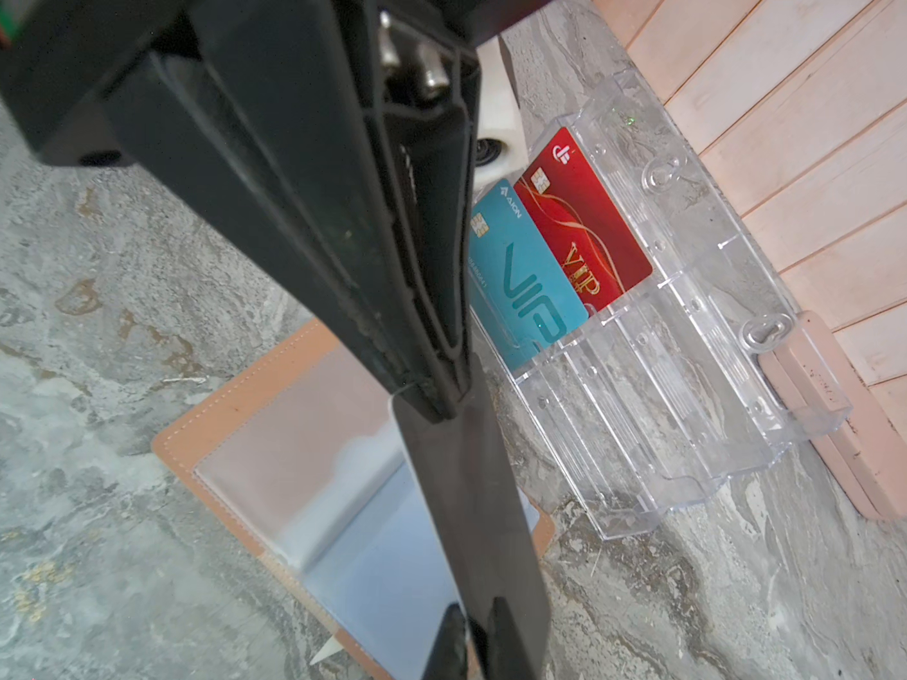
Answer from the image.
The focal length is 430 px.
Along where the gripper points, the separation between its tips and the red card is 19 cm.
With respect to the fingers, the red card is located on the right.
